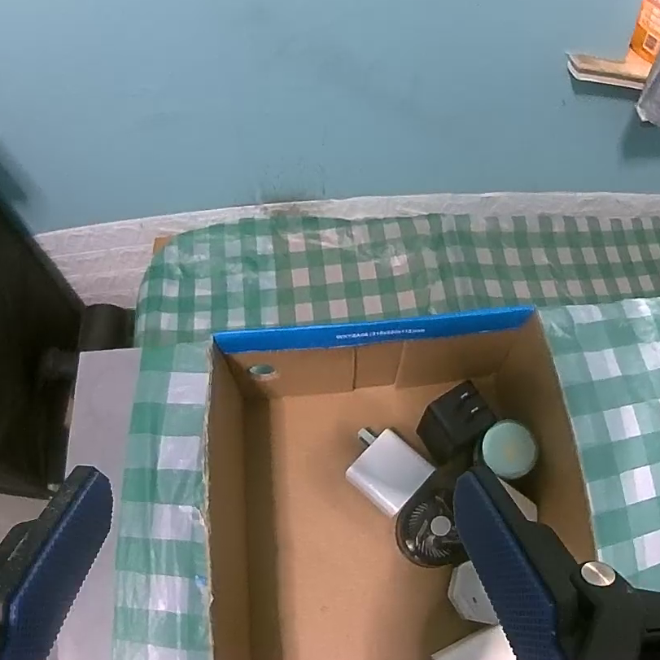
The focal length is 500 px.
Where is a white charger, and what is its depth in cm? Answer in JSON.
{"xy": [390, 470], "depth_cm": 35.2}
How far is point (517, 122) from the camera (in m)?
0.712
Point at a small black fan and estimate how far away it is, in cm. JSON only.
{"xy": [426, 531], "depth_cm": 32.6}
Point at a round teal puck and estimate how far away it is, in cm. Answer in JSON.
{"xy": [508, 448], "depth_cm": 31.3}
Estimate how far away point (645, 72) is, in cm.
55.6
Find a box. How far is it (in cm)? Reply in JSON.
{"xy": [325, 600], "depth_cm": 33.4}
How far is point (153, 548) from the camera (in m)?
0.366
